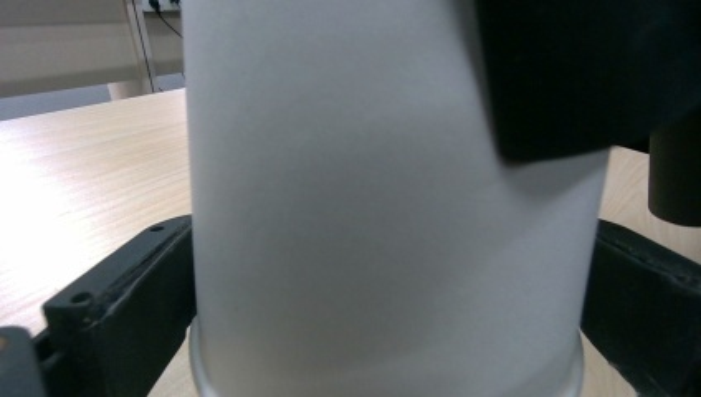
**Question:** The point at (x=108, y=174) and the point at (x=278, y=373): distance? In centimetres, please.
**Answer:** I'd say 30.6 centimetres.

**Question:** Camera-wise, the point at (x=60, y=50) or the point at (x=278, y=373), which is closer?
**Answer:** The point at (x=278, y=373), I think.

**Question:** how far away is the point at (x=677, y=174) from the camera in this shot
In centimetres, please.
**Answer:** 12.4 centimetres, roughly.

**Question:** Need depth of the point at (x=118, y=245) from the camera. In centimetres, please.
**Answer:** Roughly 22.8 centimetres from the viewpoint.

